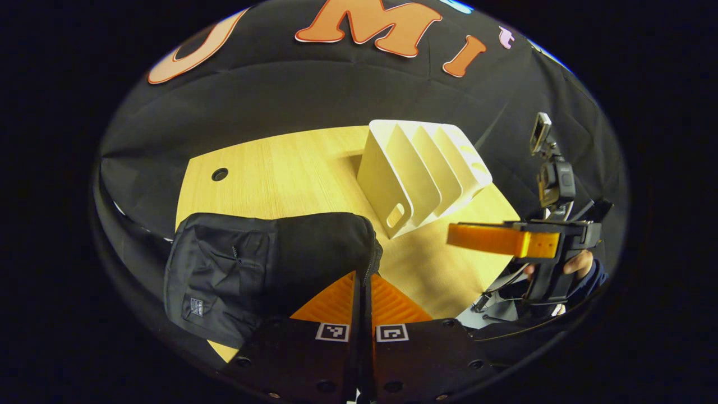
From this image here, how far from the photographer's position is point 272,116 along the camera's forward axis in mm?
447

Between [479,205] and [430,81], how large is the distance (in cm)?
58.4

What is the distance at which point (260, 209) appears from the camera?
38.8cm

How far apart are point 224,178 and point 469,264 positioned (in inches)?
30.16

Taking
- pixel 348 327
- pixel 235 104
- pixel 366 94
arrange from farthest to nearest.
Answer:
pixel 366 94 → pixel 235 104 → pixel 348 327

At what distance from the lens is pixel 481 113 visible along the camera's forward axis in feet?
2.122

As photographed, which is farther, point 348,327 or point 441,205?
point 441,205

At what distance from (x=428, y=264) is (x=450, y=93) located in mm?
766

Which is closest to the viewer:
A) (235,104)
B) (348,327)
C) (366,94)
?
(348,327)

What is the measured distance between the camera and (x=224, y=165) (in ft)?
1.426

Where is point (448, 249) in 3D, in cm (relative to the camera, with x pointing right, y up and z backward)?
(25.1, -13.7, -43.9)

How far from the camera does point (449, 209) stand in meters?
0.493

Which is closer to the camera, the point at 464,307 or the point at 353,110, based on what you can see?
the point at 464,307

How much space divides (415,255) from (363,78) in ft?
1.960

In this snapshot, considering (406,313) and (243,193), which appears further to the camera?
(243,193)

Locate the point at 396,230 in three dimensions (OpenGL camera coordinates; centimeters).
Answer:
(8.5, -6.1, -38.7)

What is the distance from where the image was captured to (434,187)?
361mm

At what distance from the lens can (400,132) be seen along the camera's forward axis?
397mm

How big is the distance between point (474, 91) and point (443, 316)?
0.948m

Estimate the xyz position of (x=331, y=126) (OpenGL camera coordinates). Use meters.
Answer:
(-0.097, 0.337, -0.604)

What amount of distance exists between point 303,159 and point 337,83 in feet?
0.944

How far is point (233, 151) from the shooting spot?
18.61 inches

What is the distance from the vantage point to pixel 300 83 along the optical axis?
1.214ft
